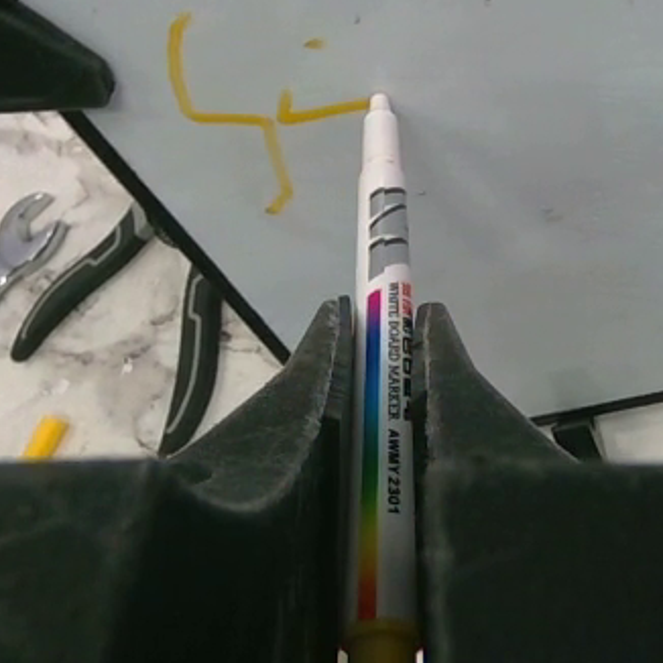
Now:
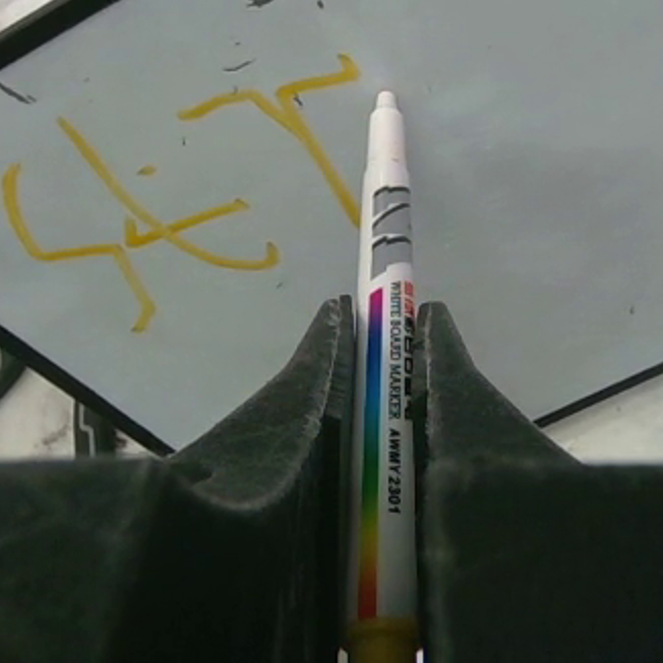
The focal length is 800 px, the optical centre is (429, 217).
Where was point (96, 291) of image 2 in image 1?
[239, 172]
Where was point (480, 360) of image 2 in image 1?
[617, 310]
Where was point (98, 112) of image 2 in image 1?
out of view
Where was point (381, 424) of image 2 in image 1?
moved
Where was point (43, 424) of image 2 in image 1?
[153, 305]
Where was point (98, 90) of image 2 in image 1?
out of view
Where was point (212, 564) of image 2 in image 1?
on the gripper
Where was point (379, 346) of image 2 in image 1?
on the gripper
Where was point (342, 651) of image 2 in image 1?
on the gripper
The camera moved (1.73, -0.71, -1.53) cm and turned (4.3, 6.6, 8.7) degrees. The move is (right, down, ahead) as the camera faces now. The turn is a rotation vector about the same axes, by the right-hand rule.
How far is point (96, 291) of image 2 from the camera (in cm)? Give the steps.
Same point in image 1: (239, 172)
Lens distortion: small
Without the rotation = (239, 172) rotated by (-4.3, -6.6, -8.7) degrees = (139, 269)
Disparity in x = 139 − 96 = 43 px
Pixels from centre = 139 − 429 = -290 px
Depth = (focal length × move right − pixels from centre × move ahead) / disparity = (800 × 1.73 − (-290) × (-1.53)) / 43 = (1384 − 443.7) / 43 = 940.3 / 43 = 21.9 cm
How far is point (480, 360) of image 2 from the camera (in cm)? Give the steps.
Same point in image 1: (617, 310)
Lens distortion: small
Without the rotation = (617, 310) rotated by (-4.3, -6.6, -8.7) degrees = (540, 346)
Disparity in x = 540 − 480 = 60 px
Pixels from centre = 540 − 429 = 111 px
Depth = (focal length × move right − pixels from centre × move ahead) / disparity = (800 × 1.73 − 111 × (-1.53)) / 60 = (1384 − (-169.83)) / 60 = 1553.83 / 60 = 25.9 cm
